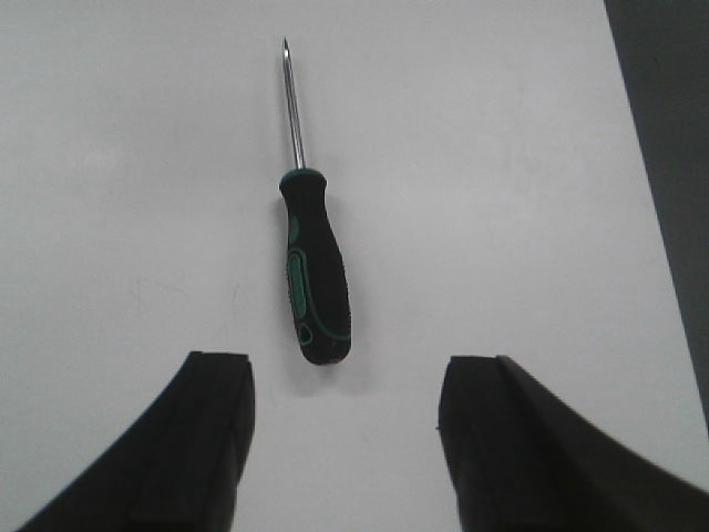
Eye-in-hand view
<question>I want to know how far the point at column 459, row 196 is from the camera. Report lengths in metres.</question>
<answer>0.324</answer>
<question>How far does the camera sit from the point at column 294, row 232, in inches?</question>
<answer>10.6</answer>
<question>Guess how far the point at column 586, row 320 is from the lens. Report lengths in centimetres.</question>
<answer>30.1</answer>
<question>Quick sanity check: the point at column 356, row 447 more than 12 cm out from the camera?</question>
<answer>yes</answer>
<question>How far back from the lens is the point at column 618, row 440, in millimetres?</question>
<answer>292</answer>
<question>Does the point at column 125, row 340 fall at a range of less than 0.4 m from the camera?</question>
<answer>yes</answer>
